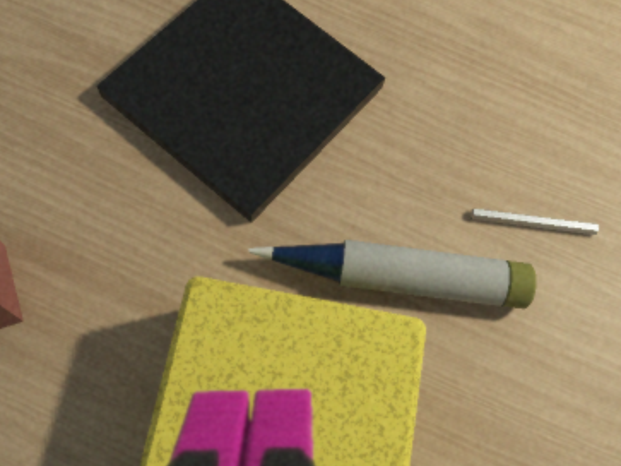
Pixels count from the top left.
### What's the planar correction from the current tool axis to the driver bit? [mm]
right by 89; up by 7

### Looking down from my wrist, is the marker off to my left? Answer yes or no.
No.

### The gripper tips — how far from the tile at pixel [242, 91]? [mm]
149

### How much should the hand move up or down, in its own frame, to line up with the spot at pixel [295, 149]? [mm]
up by 31

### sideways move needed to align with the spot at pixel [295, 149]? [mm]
right by 6

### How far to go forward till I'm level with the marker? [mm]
100

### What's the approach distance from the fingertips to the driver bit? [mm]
123

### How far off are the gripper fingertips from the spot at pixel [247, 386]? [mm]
66

